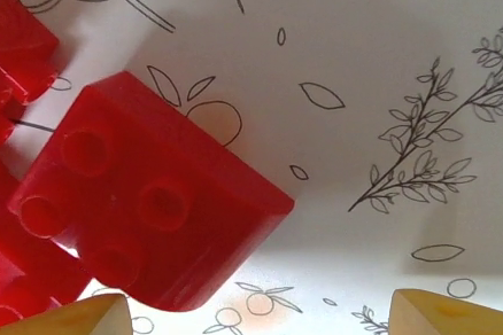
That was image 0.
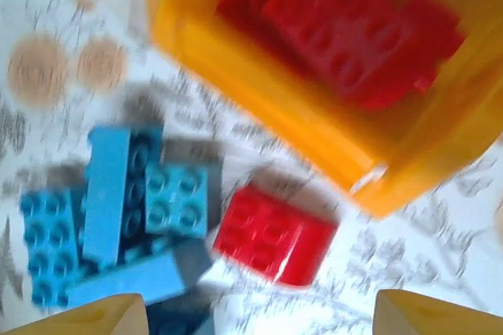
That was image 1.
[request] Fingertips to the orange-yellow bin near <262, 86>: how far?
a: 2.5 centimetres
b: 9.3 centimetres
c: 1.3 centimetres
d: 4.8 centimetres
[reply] b
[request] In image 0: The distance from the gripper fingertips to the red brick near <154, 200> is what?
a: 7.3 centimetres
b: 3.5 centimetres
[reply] b
